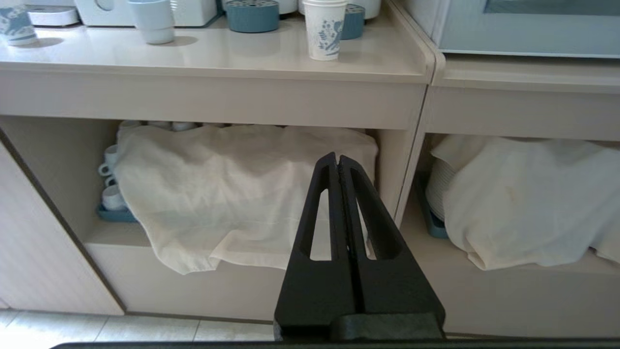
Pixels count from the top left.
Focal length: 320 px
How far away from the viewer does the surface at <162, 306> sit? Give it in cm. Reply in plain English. The camera sees the surface at <162, 306> at a depth of 102.7 centimetres.
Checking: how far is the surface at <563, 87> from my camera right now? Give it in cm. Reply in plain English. The surface at <563, 87> has a depth from the camera of 50.1 centimetres.
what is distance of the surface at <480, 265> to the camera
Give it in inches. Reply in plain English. The estimated depth of the surface at <480, 265> from the camera is 31.5 inches.
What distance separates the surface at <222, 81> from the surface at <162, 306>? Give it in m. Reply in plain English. As the crow flies, the surface at <222, 81> to the surface at <162, 306> is 0.837 metres.
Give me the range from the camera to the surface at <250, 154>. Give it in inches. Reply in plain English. The camera sees the surface at <250, 154> at a depth of 32.2 inches.
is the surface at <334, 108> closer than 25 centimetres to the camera No
